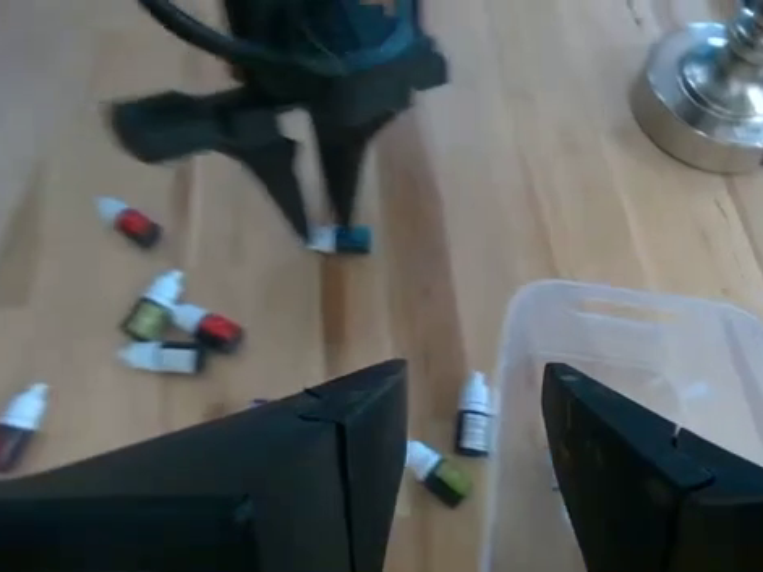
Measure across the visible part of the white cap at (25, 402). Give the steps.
Physical size ~ 2.3 cm
Endpoints: (17, 426), (33, 384)
Size in pixels = sqrt((33 - 17)**2 + (426 - 384)**2) = 45 px
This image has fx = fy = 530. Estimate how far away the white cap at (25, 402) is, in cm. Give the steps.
Depth = focal length * physical size / size in pixels = 530 * 2.3 / 45 = 27.1 cm
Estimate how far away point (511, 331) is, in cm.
33.8
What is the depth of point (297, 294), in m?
0.339
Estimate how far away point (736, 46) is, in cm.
36.5
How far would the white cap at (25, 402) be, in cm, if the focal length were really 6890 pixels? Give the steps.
Depth = focal length * physical size / size in pixels = 6890 * 2.3 / 45 = 352.2 cm
